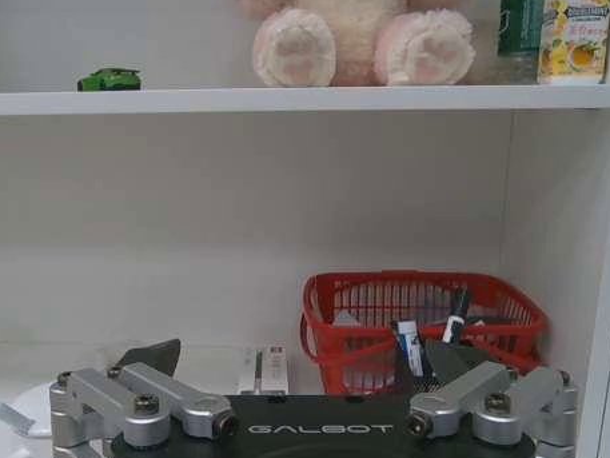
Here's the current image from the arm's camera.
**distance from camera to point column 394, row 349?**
Point column 394, row 349 sits about 52.8 cm away.

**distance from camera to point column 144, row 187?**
Point column 144, row 187 sits about 68.7 cm away.

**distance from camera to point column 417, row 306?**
Point column 417, row 306 sits about 70.4 cm away.

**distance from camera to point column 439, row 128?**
Point column 439, row 128 sits about 66.6 cm away.

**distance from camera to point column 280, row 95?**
Point column 280, row 95 sits about 42.6 cm away.

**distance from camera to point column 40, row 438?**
Point column 40, row 438 sits about 38.7 cm away.

